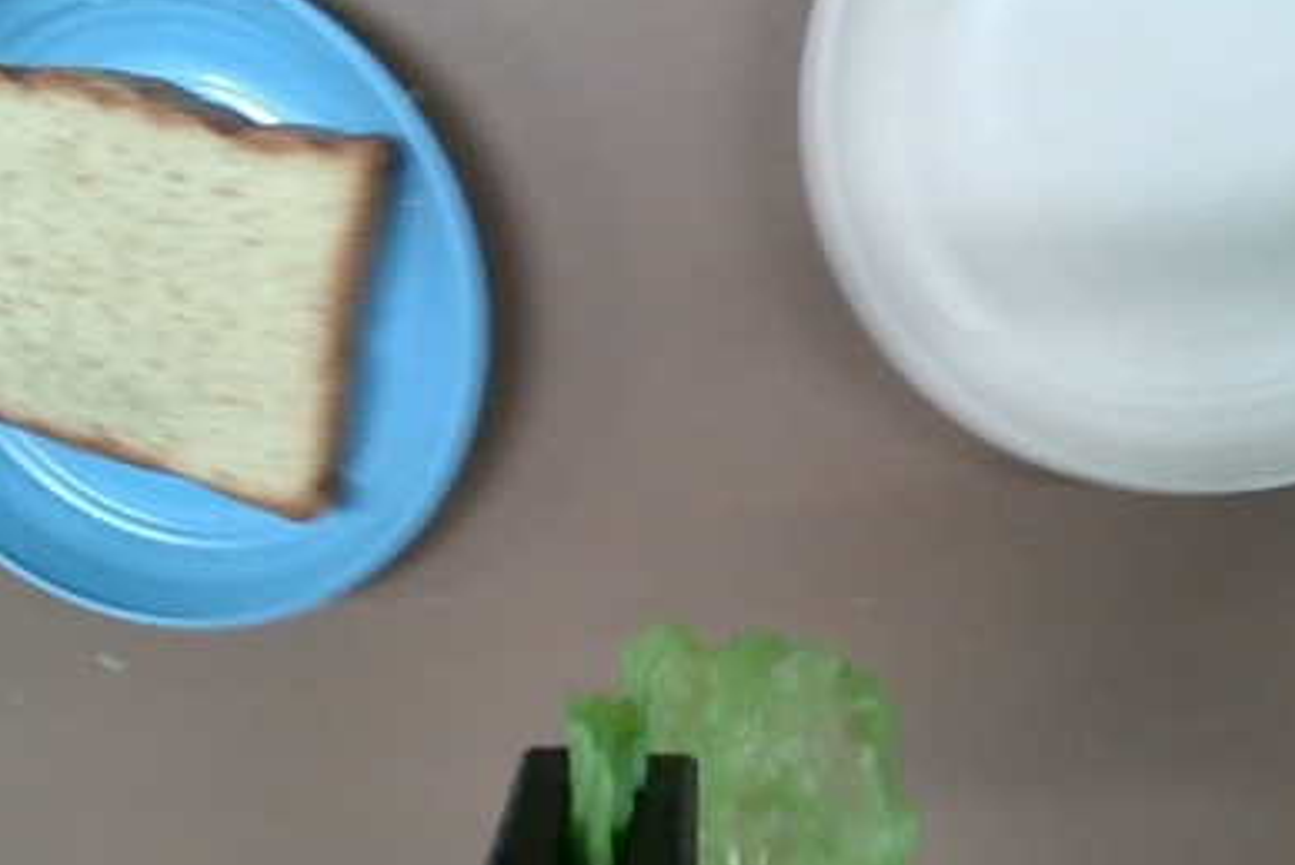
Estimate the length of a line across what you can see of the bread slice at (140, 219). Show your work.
Real size ≈ 10.9 cm
Edges: (84, 445), (173, 88)
Size in pixels = √((173 − 84)² + (445 − 88)²) = 368 px
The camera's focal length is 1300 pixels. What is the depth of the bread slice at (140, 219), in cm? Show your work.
Depth = focal length × real size / size in pixels = 1300 × 10.9 / 368 = 38.5 cm
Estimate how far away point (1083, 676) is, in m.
0.380
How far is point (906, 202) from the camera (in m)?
0.336
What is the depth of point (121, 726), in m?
0.433
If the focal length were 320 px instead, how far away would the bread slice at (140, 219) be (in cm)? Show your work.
Depth = focal length × real size / size in pixels = 320 × 10.9 / 368 = 9.5 cm
